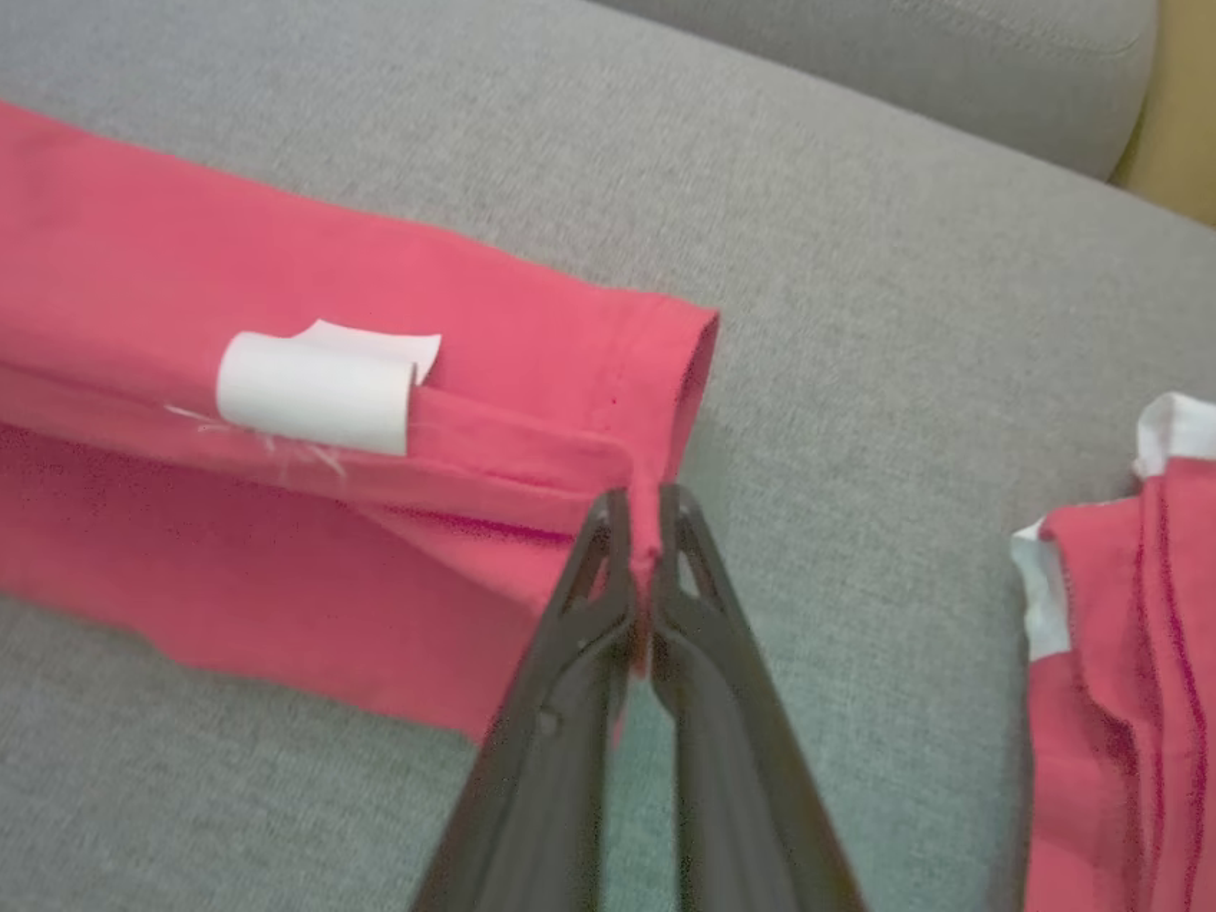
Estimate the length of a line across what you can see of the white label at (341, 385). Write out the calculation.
Physical size: about 2.9 cm
Endpoints: (218, 369), (411, 395)
Apparent size = sqrt((411 - 218)^2 + (395 - 369)^2) = 195 px
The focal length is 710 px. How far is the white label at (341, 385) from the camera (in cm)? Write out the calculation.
Distance from the camera = focal length * physical size / apparent size = 710 * 2.9 / 195 = 10.6 cm
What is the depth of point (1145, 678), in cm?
14.2
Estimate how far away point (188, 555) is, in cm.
14.3
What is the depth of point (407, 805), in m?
0.141
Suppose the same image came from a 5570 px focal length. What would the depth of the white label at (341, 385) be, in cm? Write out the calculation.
Distance from the camera = focal length * physical size / apparent size = 5570 * 2.9 / 195 = 82.8 cm
